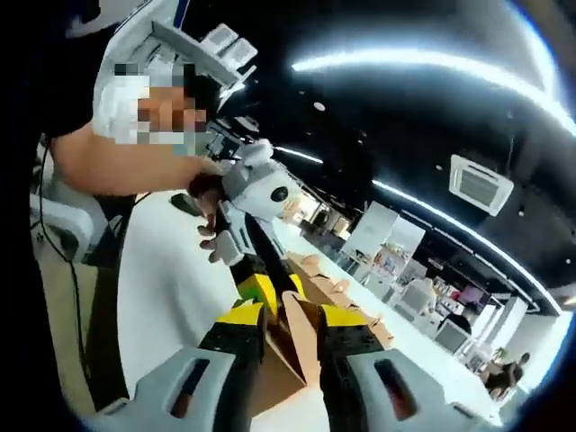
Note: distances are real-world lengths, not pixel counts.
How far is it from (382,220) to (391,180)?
154.3 cm

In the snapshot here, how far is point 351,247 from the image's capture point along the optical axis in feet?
16.315

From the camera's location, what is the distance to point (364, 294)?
85.7cm

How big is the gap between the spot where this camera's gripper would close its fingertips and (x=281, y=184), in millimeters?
127

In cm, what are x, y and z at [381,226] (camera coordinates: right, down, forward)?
(242.1, 25.0, 471.8)

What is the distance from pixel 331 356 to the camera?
6.2cm

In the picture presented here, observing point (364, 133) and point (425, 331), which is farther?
point (364, 133)

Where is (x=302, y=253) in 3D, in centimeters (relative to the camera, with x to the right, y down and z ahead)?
(5.6, 17.7, 91.3)

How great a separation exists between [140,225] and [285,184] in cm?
27.2

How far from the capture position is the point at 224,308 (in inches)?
9.40

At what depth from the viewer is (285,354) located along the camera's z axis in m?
0.119

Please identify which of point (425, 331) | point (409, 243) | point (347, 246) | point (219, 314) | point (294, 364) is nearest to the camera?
point (294, 364)

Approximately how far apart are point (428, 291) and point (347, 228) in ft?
10.936

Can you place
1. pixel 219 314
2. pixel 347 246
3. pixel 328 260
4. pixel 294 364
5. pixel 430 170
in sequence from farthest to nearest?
1. pixel 347 246
2. pixel 430 170
3. pixel 328 260
4. pixel 219 314
5. pixel 294 364

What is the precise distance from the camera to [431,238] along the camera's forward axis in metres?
4.316

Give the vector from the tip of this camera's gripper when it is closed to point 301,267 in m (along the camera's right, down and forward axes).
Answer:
(0.008, 0.044, 0.236)

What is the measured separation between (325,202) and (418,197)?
2.579m

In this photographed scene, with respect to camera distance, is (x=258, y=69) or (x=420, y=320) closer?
(x=420, y=320)

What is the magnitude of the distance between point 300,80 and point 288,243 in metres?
2.817

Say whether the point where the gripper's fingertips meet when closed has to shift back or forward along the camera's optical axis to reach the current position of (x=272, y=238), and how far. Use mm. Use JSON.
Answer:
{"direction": "forward", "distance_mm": 113}

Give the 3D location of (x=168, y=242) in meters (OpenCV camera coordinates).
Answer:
(-0.220, 0.046, 0.287)

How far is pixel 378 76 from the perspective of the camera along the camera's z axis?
158.1 cm

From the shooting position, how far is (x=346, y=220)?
521.1 cm

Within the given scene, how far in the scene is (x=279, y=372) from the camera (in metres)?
0.109

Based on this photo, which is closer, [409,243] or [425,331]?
[425,331]

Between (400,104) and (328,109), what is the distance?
136.4 cm

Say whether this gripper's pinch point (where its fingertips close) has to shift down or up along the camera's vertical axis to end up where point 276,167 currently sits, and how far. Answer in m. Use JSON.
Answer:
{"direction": "up", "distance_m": 0.110}
